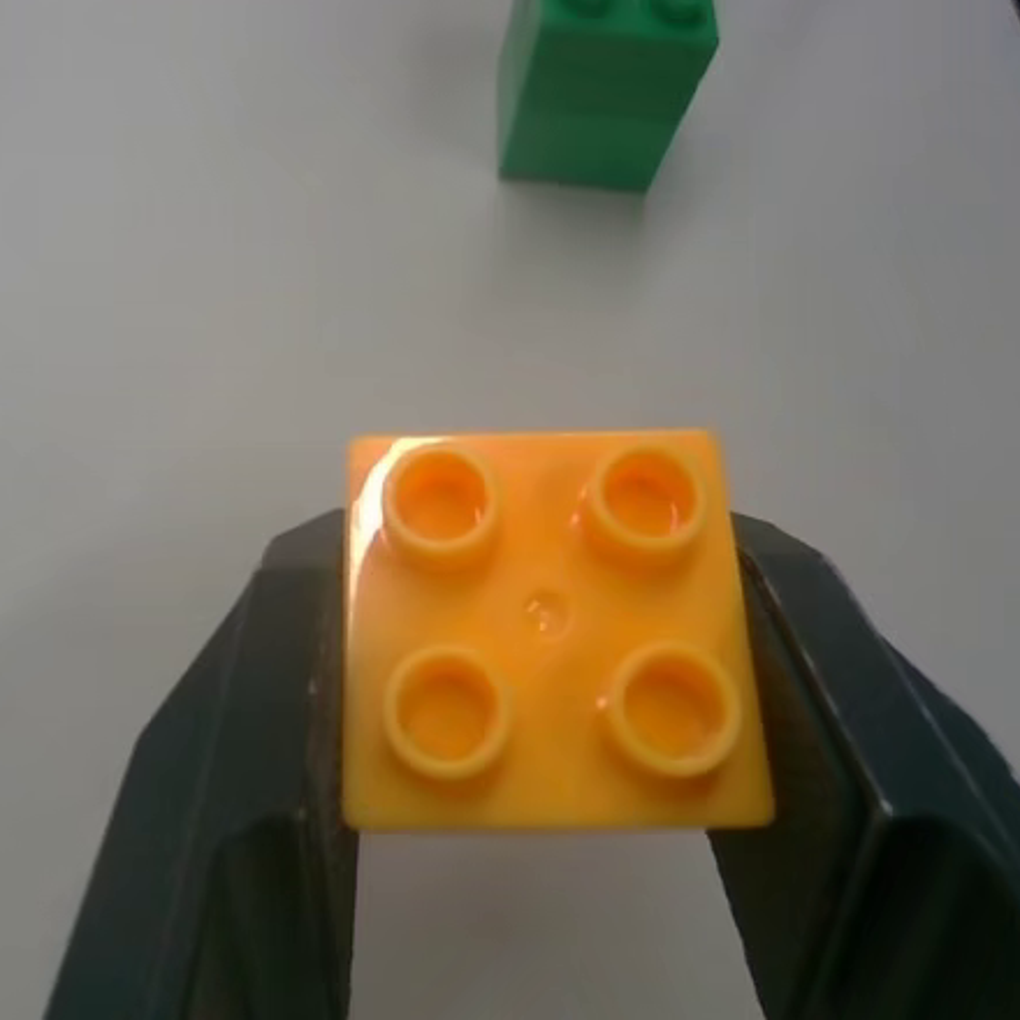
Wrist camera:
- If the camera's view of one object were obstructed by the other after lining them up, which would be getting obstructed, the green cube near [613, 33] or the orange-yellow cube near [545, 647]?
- The green cube.
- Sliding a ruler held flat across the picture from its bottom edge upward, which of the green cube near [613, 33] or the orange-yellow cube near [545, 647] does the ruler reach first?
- The orange-yellow cube.
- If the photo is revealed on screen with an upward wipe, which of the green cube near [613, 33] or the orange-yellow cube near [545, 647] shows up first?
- The orange-yellow cube.
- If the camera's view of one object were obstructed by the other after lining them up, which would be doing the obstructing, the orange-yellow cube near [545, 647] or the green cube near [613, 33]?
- The orange-yellow cube.
